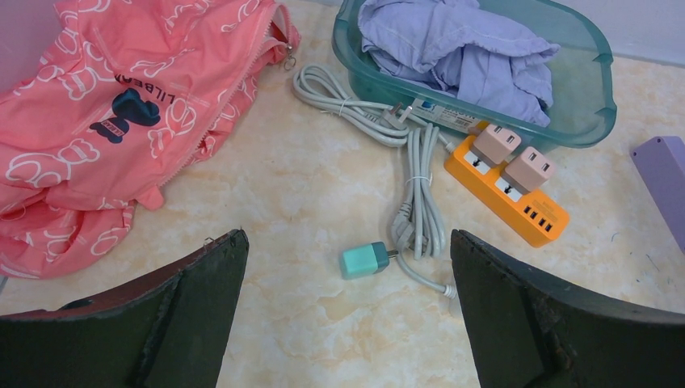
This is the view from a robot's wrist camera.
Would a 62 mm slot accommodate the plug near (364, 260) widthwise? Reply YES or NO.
YES
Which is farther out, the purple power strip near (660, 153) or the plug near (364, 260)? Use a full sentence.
When the purple power strip near (660, 153) and the plug near (364, 260) are compared by camera distance, the farther is the purple power strip.
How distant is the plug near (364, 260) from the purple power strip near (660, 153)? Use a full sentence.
In the real scene, the purple power strip near (660, 153) and the plug near (364, 260) are separated by 446 mm, point to point.
